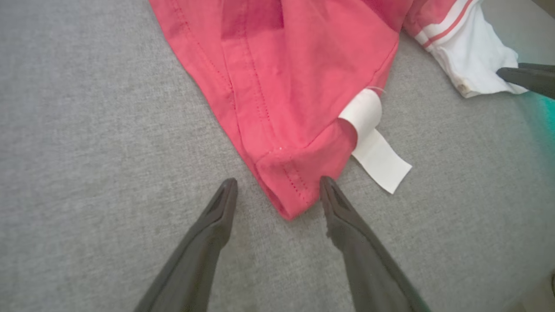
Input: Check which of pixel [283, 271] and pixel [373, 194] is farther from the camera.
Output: Pixel [373, 194].
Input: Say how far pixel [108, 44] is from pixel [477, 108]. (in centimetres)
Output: 26.9 cm.
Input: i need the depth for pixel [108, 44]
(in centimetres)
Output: 12.3 cm.
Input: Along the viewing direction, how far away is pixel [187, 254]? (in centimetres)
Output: 6.6 cm.
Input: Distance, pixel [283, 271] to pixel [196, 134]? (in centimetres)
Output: 8.1 cm.
